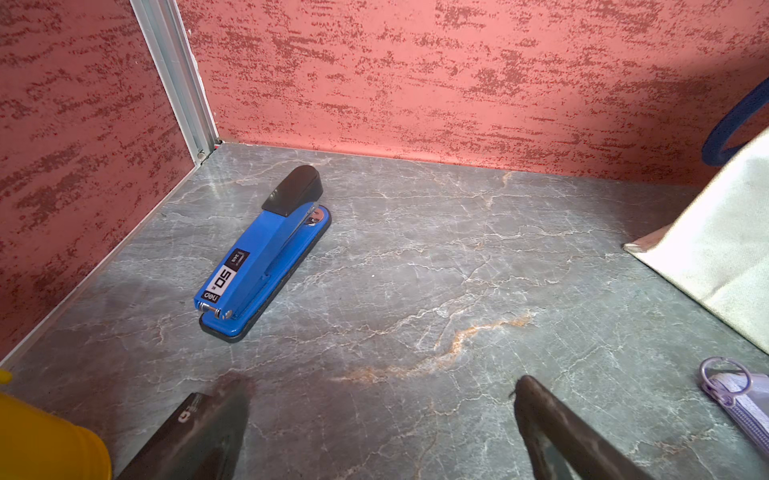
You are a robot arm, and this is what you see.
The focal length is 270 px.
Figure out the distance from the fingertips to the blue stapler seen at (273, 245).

15.5 centimetres

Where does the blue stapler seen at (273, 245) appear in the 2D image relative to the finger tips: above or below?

above

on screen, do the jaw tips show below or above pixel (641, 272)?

below

